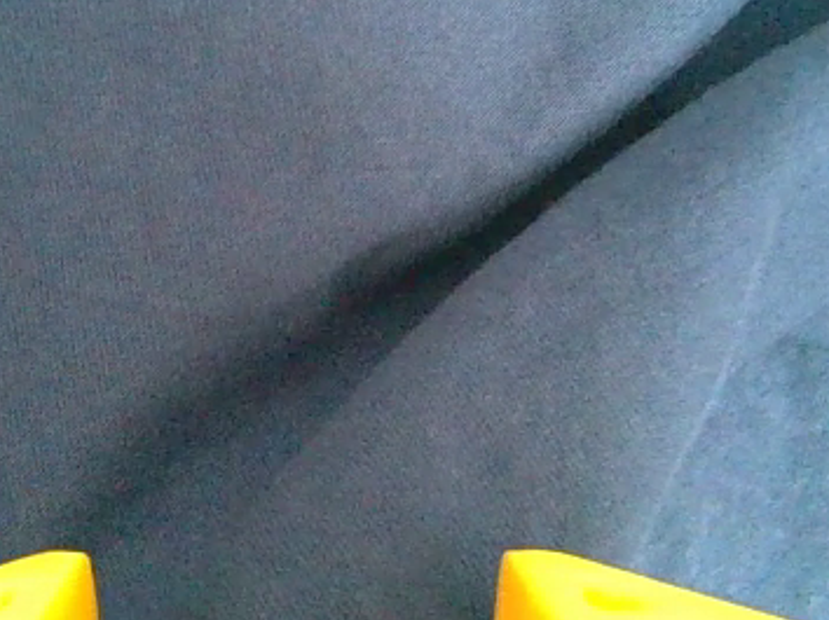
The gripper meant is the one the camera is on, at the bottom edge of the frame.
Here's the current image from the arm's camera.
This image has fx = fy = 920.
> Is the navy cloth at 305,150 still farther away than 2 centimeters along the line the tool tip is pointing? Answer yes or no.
Yes
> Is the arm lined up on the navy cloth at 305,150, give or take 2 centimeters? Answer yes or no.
No
